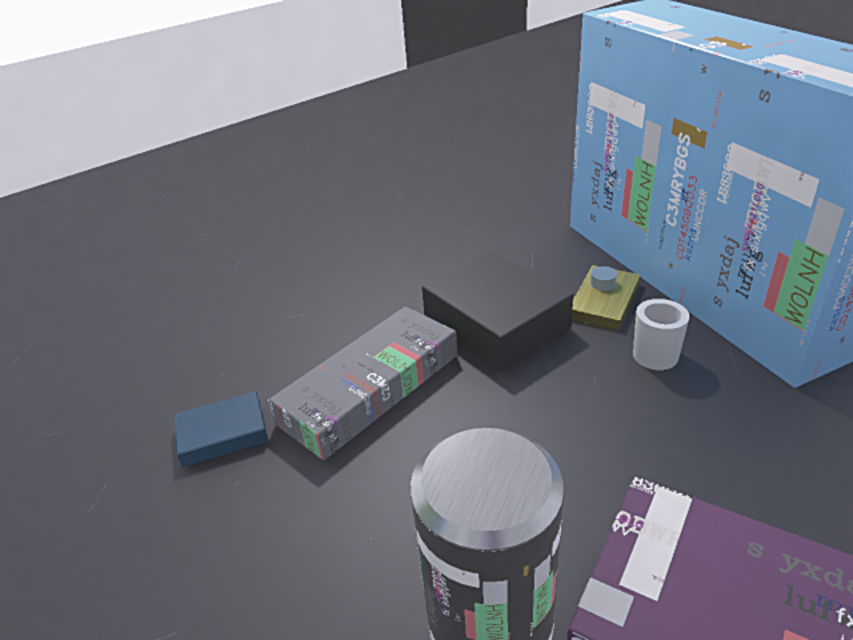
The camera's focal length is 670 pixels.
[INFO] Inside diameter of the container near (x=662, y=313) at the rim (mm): 24
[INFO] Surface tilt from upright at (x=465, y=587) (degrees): 0
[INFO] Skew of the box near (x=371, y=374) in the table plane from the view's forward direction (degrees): 46
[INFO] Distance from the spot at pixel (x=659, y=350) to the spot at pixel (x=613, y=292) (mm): 82
